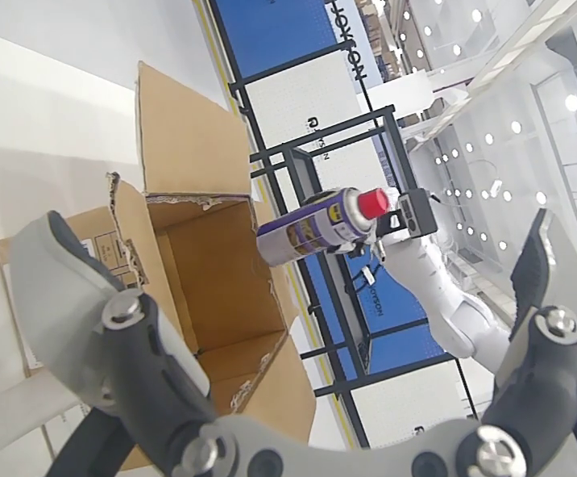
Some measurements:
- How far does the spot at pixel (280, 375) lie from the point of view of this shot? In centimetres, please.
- approximately 53.7 centimetres
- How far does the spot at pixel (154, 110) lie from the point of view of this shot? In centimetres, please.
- approximately 36.4 centimetres
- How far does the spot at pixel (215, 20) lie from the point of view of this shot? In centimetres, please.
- approximately 335.3 centimetres
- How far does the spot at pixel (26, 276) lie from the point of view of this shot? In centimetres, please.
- approximately 9.3 centimetres
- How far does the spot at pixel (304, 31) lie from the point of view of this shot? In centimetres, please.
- approximately 320.8 centimetres
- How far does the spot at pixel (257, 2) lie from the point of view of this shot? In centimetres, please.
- approximately 325.3 centimetres
